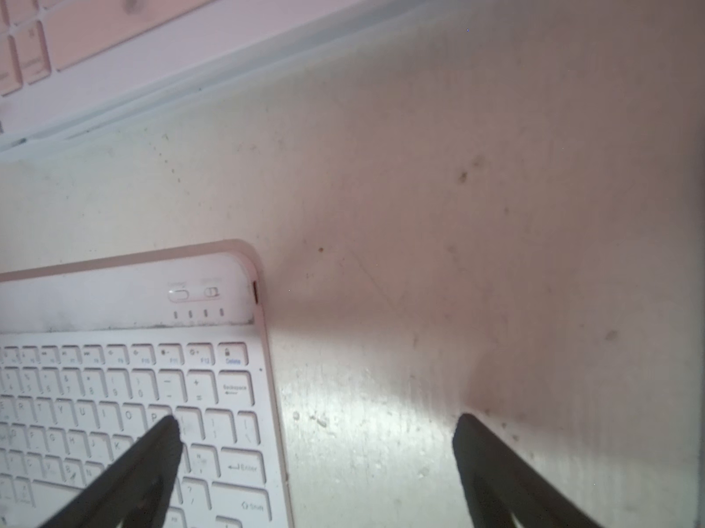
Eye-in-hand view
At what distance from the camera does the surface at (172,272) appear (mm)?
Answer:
129 mm
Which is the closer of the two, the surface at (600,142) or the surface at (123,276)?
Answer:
The surface at (600,142)
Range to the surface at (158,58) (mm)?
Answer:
94 mm
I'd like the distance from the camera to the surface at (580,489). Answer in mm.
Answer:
109 mm
